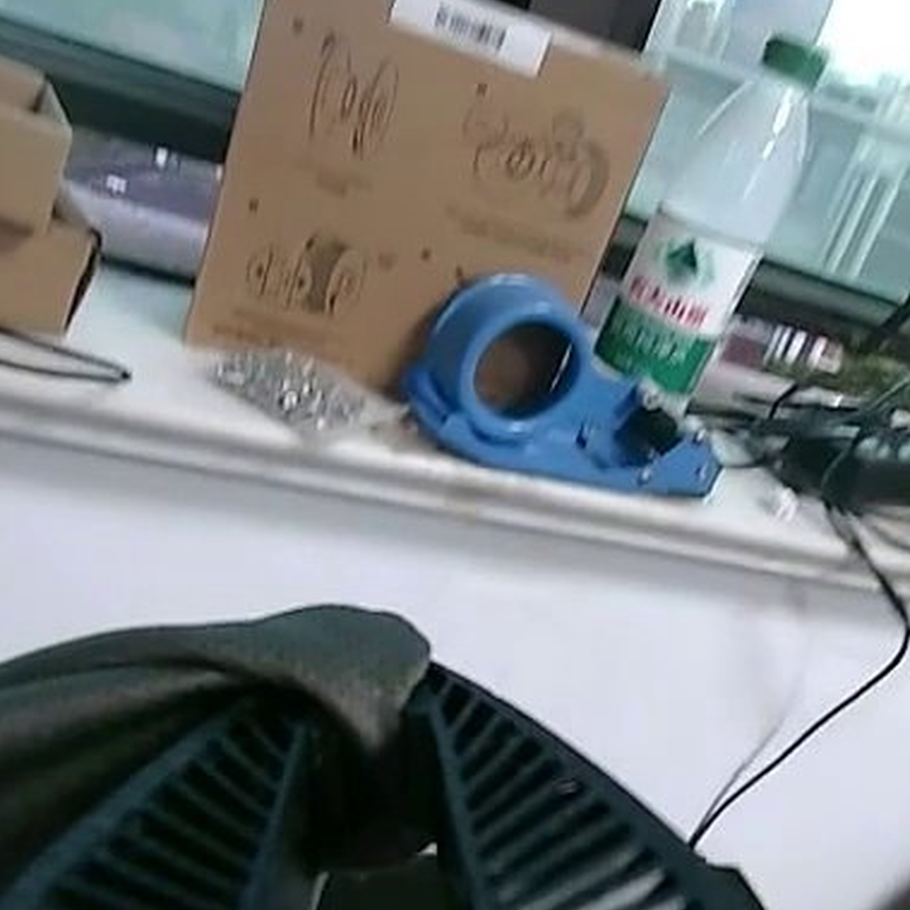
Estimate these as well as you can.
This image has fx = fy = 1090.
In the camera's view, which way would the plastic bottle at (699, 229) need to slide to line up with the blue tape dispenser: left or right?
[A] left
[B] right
[A] left

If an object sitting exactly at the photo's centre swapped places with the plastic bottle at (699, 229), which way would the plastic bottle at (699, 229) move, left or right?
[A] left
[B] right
[A] left

